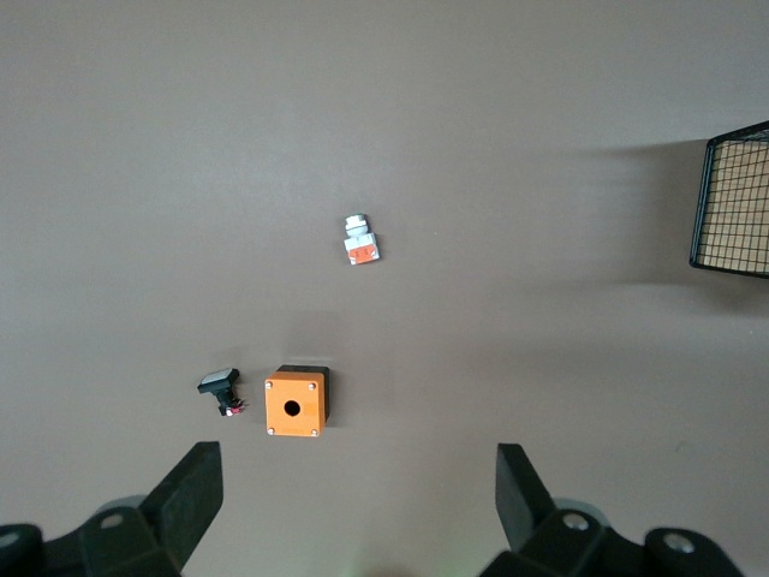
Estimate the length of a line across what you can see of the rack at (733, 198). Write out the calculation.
Physical span ~ 16.4 cm
Edge pixels: (728, 132), (728, 272)
Span in pixels = 272 - 132 = 140 px
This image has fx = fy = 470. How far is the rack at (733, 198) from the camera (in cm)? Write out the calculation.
Depth = focal length * physical span / span in pixels = 470 * 16.4 / 140 = 55.1 cm
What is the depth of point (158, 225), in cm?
65.2
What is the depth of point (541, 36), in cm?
56.8
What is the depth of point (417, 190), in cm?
61.1
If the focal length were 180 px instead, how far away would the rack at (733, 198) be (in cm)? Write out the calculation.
Depth = focal length * physical span / span in pixels = 180 * 16.4 / 140 = 21.1 cm
